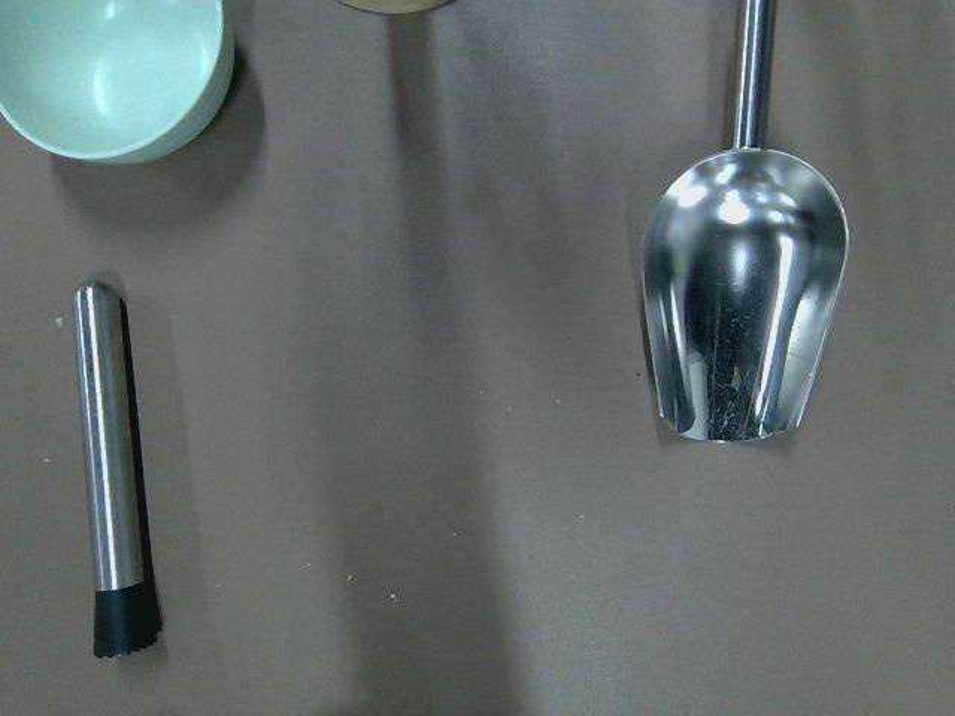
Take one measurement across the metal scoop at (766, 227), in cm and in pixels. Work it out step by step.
Actual size ≈ 8.9 cm
Edge pixels: (662, 200), (846, 249)
Size in the image = √((846 - 662)² + (249 - 200)²) = 190 px
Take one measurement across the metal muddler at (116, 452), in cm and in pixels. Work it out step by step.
Actual size ≈ 20.2 cm
Edge pixels: (107, 287), (128, 652)
Size in the image = √((128 - 107)² + (652 - 287)²) = 366 px
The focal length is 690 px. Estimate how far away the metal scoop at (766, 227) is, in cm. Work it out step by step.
Depth = focal length × actual size / size in the image = 690 × 8.9 / 190 = 32.3 cm
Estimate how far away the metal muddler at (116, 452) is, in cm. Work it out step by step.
Depth = focal length × actual size / size in the image = 690 × 20.2 / 366 = 38.1 cm
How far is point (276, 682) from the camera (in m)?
0.385
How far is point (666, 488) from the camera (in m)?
0.368
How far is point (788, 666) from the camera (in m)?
0.357
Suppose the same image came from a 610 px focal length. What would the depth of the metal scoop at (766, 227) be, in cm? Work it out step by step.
Depth = focal length × actual size / size in the image = 610 × 8.9 / 190 = 28.6 cm
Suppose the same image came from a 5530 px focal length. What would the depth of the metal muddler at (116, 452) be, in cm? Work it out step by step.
Depth = focal length × actual size / size in the image = 5530 × 20.2 / 366 = 305.2 cm
